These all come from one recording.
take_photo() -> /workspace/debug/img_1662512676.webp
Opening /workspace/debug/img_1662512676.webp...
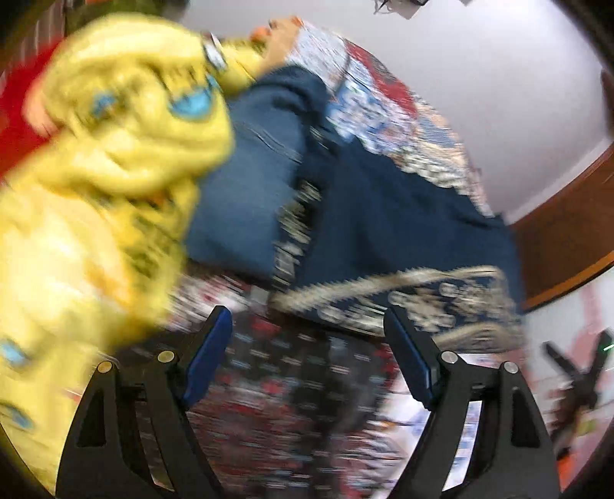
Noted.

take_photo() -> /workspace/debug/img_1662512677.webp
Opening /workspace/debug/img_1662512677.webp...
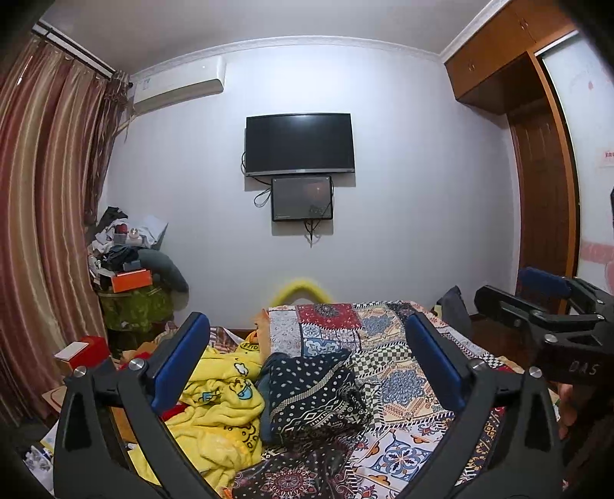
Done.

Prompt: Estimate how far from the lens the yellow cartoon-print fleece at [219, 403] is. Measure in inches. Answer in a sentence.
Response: From where the picture was taken, the yellow cartoon-print fleece at [219, 403] is about 16.4 inches away.

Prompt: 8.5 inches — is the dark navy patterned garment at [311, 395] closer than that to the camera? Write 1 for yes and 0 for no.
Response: 0

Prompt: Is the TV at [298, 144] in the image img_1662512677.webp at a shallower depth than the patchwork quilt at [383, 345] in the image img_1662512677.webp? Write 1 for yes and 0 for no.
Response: 0

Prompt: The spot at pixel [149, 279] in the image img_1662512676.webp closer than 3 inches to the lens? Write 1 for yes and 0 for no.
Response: 0

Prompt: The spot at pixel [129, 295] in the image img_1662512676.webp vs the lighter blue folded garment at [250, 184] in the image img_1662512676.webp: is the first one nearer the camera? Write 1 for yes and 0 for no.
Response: 1

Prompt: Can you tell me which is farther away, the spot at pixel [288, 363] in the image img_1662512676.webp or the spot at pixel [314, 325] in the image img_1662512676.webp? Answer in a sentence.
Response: Ranking the spot at pixel [288, 363] in the image img_1662512676.webp and the spot at pixel [314, 325] in the image img_1662512676.webp by depth, the farther comes out as the spot at pixel [314, 325] in the image img_1662512676.webp.

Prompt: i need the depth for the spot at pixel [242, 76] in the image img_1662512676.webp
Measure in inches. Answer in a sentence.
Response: The spot at pixel [242, 76] in the image img_1662512676.webp has a depth from the camera of 9.2 inches.

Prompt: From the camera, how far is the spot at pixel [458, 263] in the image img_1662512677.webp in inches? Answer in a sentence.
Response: The camera is separated from the spot at pixel [458, 263] in the image img_1662512677.webp by 65.3 inches.

